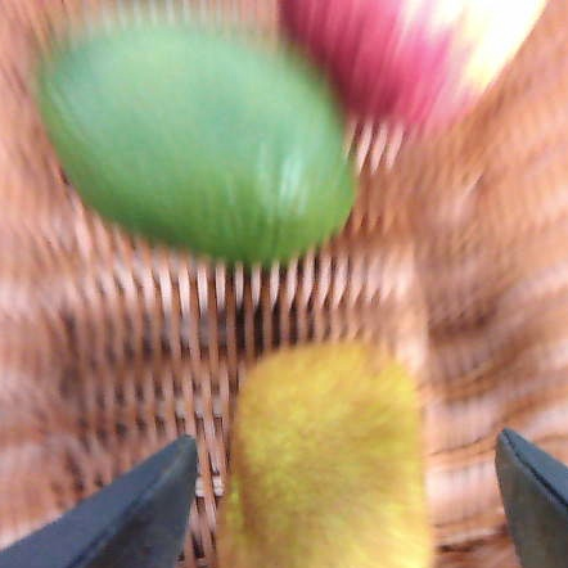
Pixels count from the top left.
Scanning the image from right to left, is the green oval fruit at pixel [198, 142] passed before the tan fuzzy fruit?
Options: yes | no
no
For someone behind the camera facing the same way, is the green oval fruit at pixel [198, 142] on their left-hand side?
Options: no | yes
yes
With a gradient filter shading the lower part of the frame, which of the green oval fruit at pixel [198, 142] or the tan fuzzy fruit receives heavier shading?
Options: the tan fuzzy fruit | the green oval fruit
the tan fuzzy fruit
Which has less clearance from the photo's bottom edge, the green oval fruit at pixel [198, 142] or the tan fuzzy fruit?
Options: the green oval fruit | the tan fuzzy fruit
the tan fuzzy fruit
